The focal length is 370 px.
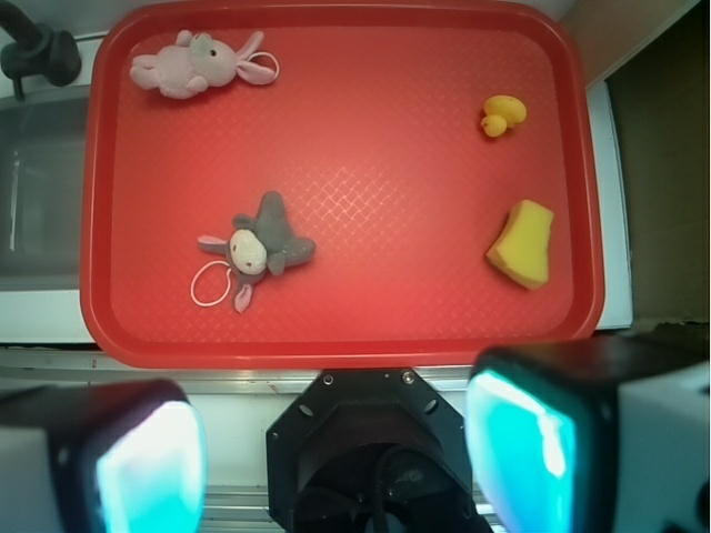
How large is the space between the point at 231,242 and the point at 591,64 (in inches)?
12.77

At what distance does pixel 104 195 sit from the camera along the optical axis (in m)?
0.279

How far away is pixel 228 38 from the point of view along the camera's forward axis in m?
0.297

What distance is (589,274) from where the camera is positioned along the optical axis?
28.0 cm

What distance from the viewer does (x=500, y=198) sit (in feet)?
0.964

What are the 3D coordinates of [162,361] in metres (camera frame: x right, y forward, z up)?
(-0.128, 0.265, -0.066)

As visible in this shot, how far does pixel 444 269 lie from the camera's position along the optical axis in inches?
11.35

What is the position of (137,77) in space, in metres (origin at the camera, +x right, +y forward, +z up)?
(-0.154, 0.269, 0.150)

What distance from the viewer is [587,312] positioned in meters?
0.276

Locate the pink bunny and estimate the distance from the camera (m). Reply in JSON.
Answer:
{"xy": [191, 64], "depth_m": 0.270}

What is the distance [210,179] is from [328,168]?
9.4 cm

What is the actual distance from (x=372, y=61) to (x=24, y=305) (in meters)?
0.352

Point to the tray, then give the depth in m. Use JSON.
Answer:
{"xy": [367, 339], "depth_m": 0.283}

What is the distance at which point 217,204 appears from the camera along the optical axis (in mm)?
286

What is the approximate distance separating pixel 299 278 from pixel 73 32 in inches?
12.28

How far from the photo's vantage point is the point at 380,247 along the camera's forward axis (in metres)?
0.288
